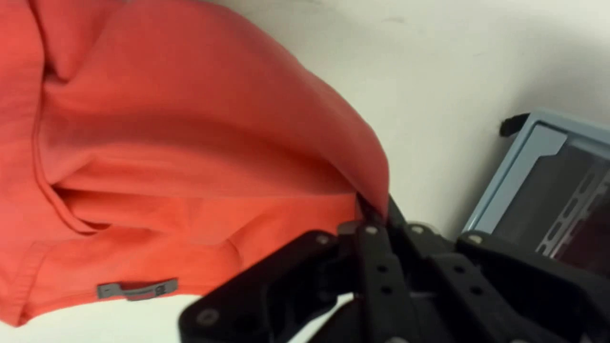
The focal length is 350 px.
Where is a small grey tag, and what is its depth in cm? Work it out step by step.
Position in the image: (138, 290)
Endpoints: (98, 293), (176, 288)
Size in the image = sqrt((176 - 98)^2 + (293 - 288)^2) = 78 px
Real size: about 6.6 cm
Depth = focal length * real size / size in the image = 350 * 6.6 / 78 = 29.6 cm
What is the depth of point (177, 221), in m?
0.275
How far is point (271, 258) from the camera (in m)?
0.110
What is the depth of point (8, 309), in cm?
29.3
